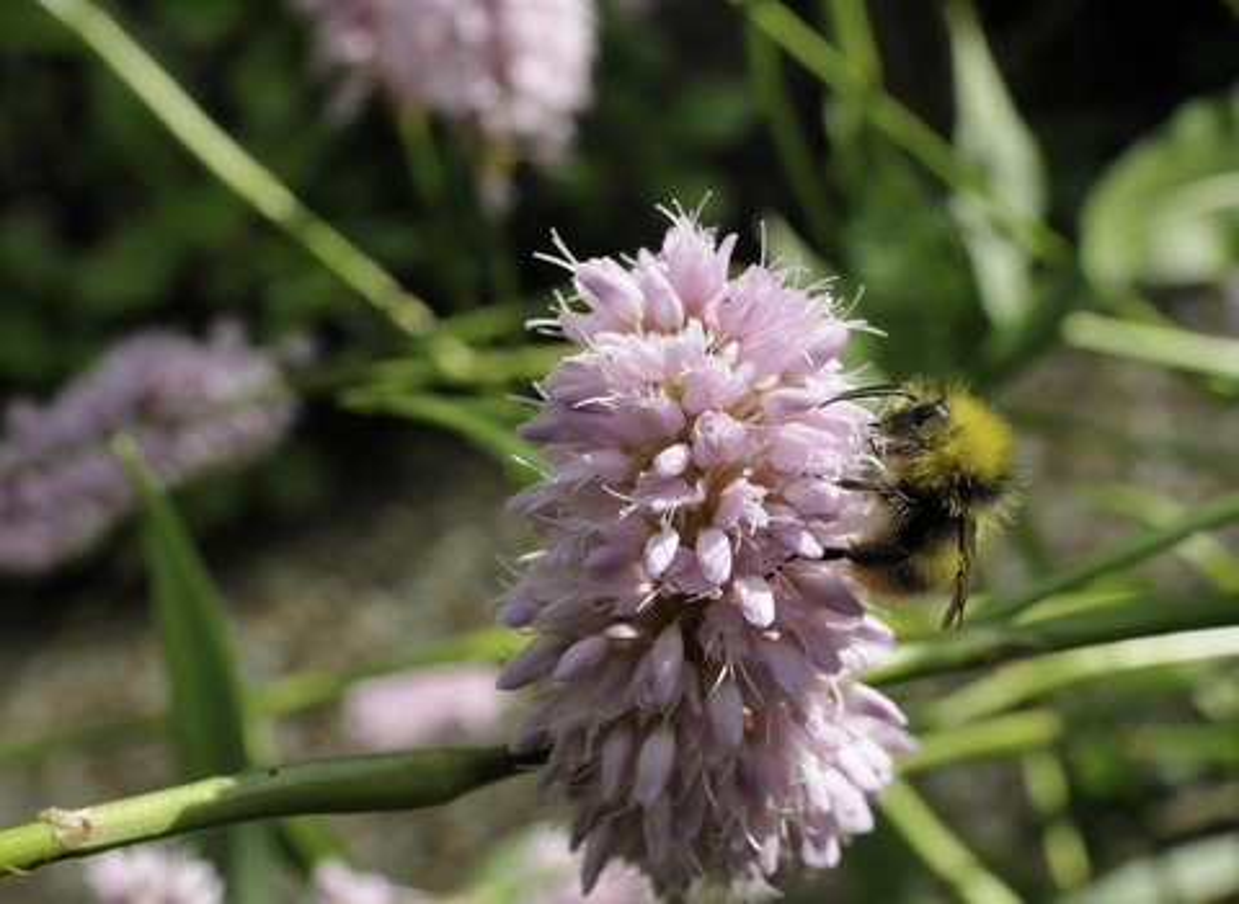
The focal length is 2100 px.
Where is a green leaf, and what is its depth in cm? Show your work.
Location: (460, 422)
Endpoints: (344, 393), (535, 448)
Size in pixels = √((535 - 344)² + (448 - 393)²) = 199 px
Actual size ≈ 1.4 cm
Distance = focal length · actual size / size in pixels = 2100 · 1.4 / 199 = 14.8 cm
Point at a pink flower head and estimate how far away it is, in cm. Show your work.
Location: (427, 708)
Endpoints: (344, 714), (509, 701)
Size in pixels = √((509 - 344)² + (714 - 701)²) = 166 px
Actual size ≈ 2.1 cm
Distance = focal length · actual size / size in pixels = 2100 · 2.1 / 166 = 26.6 cm
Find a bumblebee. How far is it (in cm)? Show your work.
Location: (930, 489)
Endpoints: (912, 595), (946, 386)
Size in pixels = √((946 - 912)² + (595 - 386)²) = 212 px
Actual size ≈ 1.2 cm
Distance = focal length · actual size / size in pixels = 2100 · 1.2 / 212 = 11.9 cm
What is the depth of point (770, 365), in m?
0.113
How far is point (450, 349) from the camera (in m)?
0.201
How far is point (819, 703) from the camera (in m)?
0.115
